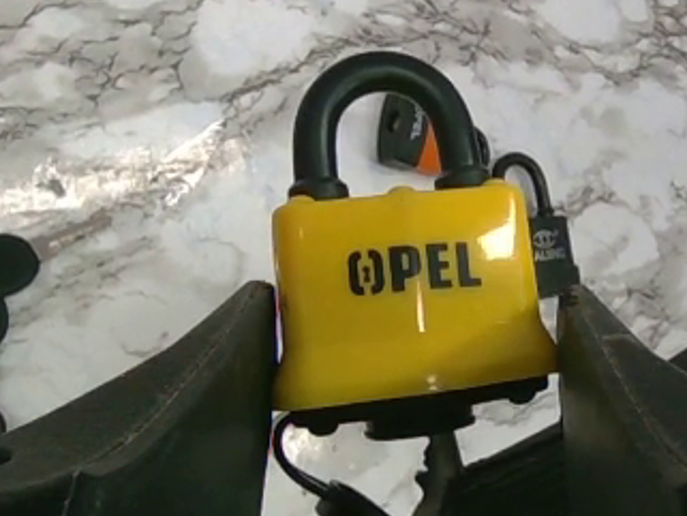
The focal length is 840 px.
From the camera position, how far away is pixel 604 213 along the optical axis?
0.541m

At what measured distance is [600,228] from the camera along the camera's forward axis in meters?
0.539

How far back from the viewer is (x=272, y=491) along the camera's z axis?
1.368 feet

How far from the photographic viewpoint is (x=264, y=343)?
0.138 m

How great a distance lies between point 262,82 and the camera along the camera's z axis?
42.7 centimetres

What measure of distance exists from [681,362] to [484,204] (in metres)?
0.050

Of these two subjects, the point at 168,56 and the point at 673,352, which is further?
the point at 673,352

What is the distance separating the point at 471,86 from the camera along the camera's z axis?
493mm

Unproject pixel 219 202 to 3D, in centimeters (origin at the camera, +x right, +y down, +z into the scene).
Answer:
(-5.8, -2.7, 41.3)

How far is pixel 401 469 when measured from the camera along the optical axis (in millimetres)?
453

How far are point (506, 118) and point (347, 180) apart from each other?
121mm

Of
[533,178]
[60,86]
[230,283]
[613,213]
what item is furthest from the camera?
[613,213]

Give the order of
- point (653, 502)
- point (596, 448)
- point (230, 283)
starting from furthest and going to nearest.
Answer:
point (230, 283)
point (596, 448)
point (653, 502)

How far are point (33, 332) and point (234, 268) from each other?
92mm

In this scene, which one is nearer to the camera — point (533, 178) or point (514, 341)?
point (514, 341)

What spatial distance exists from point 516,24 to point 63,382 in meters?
0.332

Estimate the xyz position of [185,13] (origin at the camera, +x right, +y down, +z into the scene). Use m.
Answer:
(-0.076, -0.118, 0.410)

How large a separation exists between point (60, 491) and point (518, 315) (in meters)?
0.083

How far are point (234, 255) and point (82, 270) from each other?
0.228 ft

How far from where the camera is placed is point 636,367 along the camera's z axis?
4.01 inches

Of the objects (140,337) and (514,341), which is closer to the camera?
(514,341)

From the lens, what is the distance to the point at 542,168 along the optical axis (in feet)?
1.643

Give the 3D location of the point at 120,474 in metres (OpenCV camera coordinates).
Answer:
(-0.020, 0.020, 0.083)
